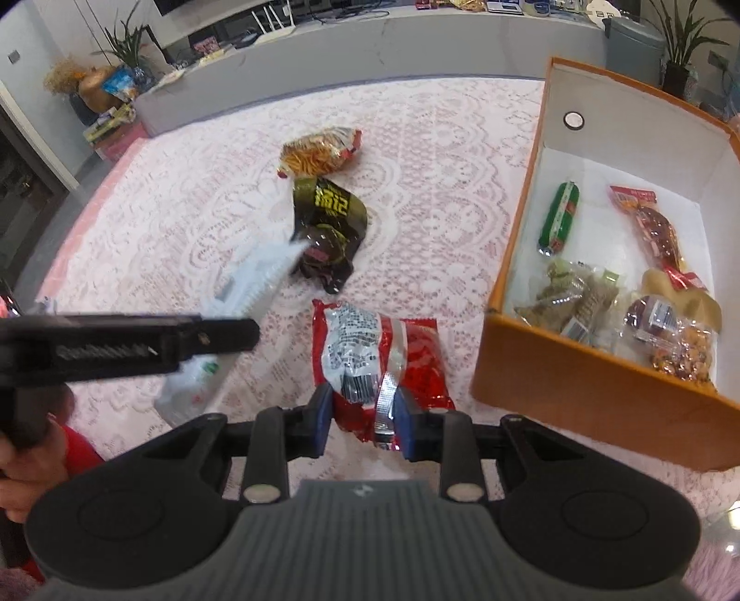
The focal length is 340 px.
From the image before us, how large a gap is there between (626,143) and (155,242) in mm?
536

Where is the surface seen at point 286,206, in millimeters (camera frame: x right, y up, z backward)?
(-84, 111, -340)

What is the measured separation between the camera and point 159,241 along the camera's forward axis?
1.116 feet

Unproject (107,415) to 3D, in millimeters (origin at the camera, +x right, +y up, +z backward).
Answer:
(-263, -103, -267)

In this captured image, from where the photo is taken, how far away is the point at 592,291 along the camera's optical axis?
189 millimetres

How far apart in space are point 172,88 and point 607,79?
1973mm

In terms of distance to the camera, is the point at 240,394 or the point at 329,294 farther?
the point at 329,294

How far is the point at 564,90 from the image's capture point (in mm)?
253

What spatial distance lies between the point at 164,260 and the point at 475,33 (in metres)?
1.44

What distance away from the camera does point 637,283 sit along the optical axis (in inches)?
8.69

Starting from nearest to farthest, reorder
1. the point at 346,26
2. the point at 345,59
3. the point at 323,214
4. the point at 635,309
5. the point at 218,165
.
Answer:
1. the point at 635,309
2. the point at 323,214
3. the point at 218,165
4. the point at 346,26
5. the point at 345,59

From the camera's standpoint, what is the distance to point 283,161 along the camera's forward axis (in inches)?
13.08

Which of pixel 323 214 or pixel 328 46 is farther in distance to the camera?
pixel 328 46

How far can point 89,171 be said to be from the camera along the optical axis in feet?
6.00

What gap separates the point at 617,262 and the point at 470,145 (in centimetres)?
20.5

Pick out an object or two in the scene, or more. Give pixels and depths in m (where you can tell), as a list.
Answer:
- red packet (379, 361)
- orange box (597, 398)
- black packet (329, 231): 0.270 m

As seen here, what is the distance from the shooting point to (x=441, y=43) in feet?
3.55

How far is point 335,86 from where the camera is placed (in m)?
1.35
